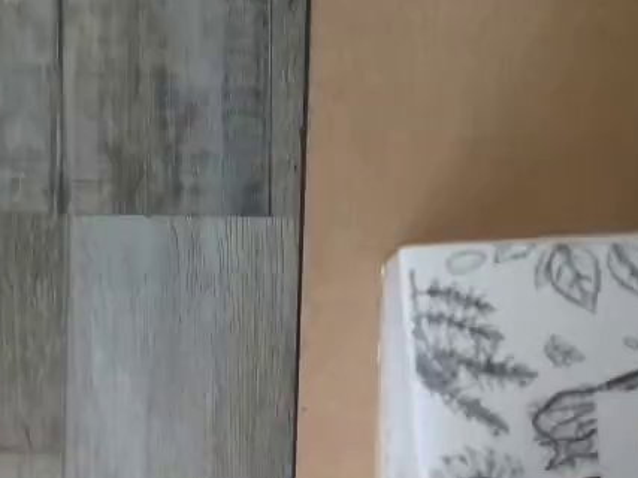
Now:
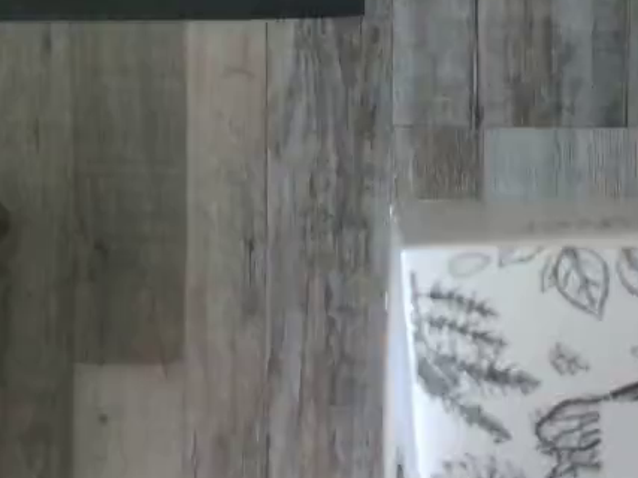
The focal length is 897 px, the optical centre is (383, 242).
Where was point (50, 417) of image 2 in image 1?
out of view
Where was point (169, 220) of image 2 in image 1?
out of view
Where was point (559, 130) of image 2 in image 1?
[177, 220]
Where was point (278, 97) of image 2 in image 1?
out of view
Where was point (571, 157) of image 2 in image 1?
[194, 256]
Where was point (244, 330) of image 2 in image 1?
out of view
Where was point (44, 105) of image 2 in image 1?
out of view
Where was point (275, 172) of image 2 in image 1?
out of view
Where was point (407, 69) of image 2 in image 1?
out of view
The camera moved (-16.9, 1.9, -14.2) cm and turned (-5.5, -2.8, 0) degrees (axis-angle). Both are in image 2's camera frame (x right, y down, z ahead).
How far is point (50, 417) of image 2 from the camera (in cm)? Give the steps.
Match in image 1: out of view, so can't triangulate
Depth by eye ≈ 52.5 cm
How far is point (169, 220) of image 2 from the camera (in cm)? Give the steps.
Match in image 1: out of view, so can't triangulate
Depth by eye ≈ 52.1 cm
